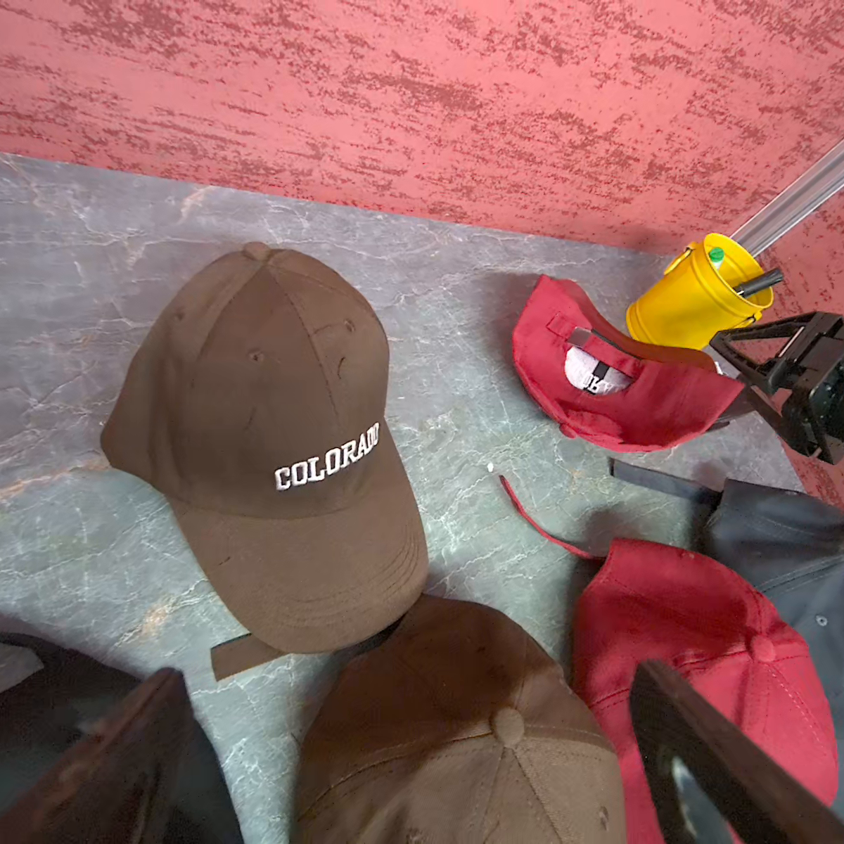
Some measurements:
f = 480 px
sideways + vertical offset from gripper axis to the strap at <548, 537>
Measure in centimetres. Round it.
Right 12cm, down 18cm
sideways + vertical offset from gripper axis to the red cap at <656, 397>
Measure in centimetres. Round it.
Right 23cm, down 10cm
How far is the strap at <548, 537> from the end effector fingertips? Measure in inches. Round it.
13in
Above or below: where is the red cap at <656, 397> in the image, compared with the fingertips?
Above
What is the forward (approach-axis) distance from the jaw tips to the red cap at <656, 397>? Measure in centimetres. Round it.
35cm
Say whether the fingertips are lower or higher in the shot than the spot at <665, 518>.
Lower
